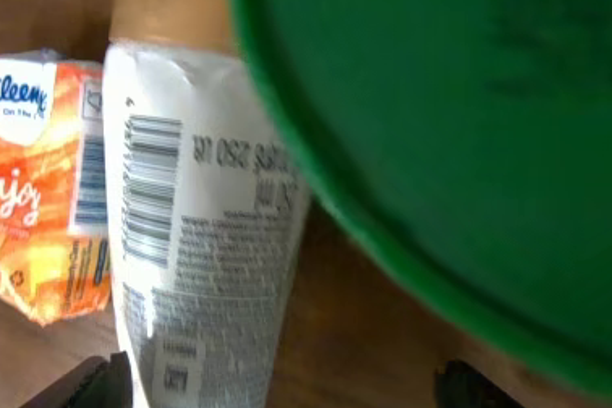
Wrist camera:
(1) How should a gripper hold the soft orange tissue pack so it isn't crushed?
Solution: Gently, with a light grip
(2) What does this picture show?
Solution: A close-up of a brown wooden-looking surface with an orange Kleenex pack, a white package with printed text, and a large round green object, with dark gripper tips at the bottom edge.
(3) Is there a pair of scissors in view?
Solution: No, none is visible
